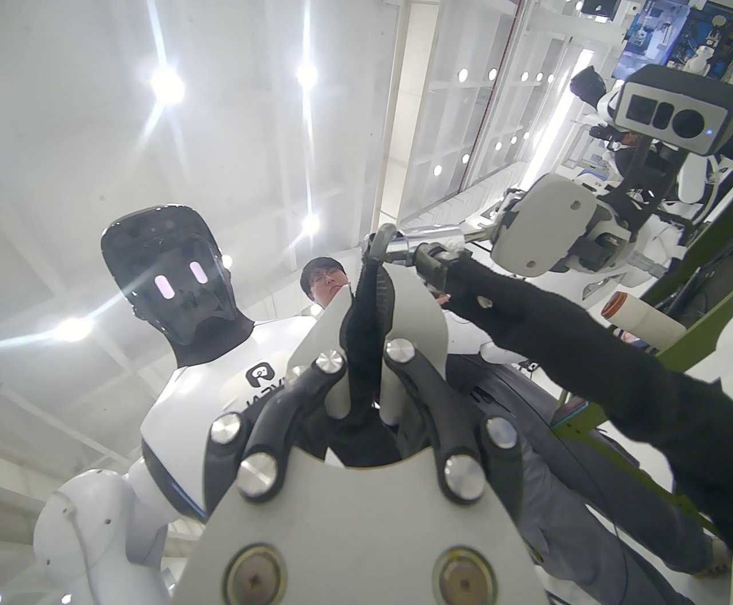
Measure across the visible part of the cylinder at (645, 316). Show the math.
Real size ≈ 7.2 cm
Edges: (635, 335), (651, 306)
Size in pixels = √((651 - 635)² + (335 - 306)²) = 33 px
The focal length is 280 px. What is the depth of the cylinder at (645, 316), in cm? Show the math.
Distance = focal length · real size / size in pixels = 280 · 7.2 / 33 = 61.1 cm
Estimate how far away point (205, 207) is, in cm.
374.4
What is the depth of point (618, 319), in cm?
60.4
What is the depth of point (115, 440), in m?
4.375
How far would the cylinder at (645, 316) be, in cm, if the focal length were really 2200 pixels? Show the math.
Distance = focal length · real size / size in pixels = 2200 · 7.2 / 33 = 480.0 cm
